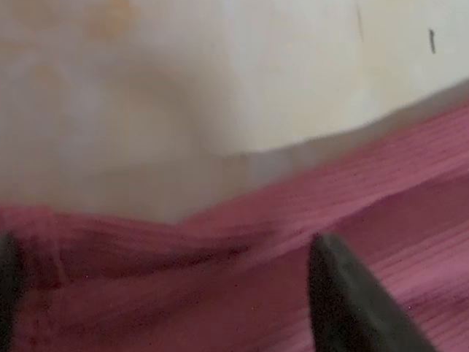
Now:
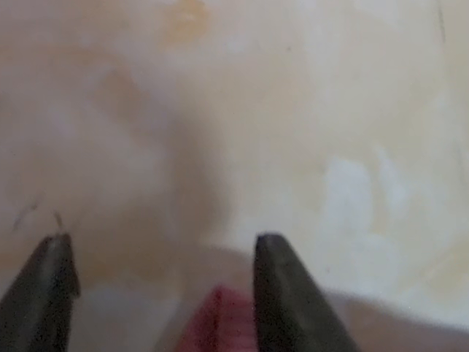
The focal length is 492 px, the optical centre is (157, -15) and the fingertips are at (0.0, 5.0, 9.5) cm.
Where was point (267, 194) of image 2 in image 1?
[188, 179]
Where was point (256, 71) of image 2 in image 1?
[180, 64]
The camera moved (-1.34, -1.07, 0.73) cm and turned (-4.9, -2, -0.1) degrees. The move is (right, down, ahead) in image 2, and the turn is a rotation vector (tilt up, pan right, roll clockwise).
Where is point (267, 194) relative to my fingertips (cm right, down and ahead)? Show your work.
Match in image 1: (188, 179)
Lens distortion: small
With the camera's turn undone = (188, 179) rotated by (4.9, 2, 0.1) degrees = (204, 132)
Shift in x = 204 - 267 = -63 px
Pixels from centre = 204 - 157 = 47 px
Depth = (focal length * move right - pixels from centre * move ahead) / shift = (492 * (-1.34) - 47 * 0.73) / (-63) = (-659.28 - 34.31) / (-63) = -693.59 / (-63) = 11.0 cm
Right of the camera ≈ 2.5 cm
Down from the camera ≈ 4.4 cm
Offset = (right, down, depth) - fingertips = (2.5, 4.4, 11.0) - (0.0, 5.0, 9.5) = (2.5, -0.6, 1.5) cm
Between the fingers? no
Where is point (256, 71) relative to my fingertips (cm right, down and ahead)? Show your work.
Match in image 1: (180, 64)
Lens distortion: small
With the camera's turn undone = (180, 64) rotated by (4.9, 2, 0.1) degrees = (197, 21)
Shift in x = 197 - 256 = -59 px
Pixels from centre = 197 - 157 = 40 px
Depth = (focal length * move right - pixels from centre * move ahead) / shift = (492 * (-1.34) - 40 * 0.73) / (-59) = (-659.28 - 29.2) / (-59) = -688.48 / (-59) = 11.7 cm
Right of the camera ≈ 2.4 cm
Down from the camera ≈ 1.9 cm
Offset = (right, down, depth) - fingertips = (2.4, 1.9, 11.7) - (0.0, 5.0, 9.5) = (2.4, -3.1, 2.2) cm
Between the fingers? no
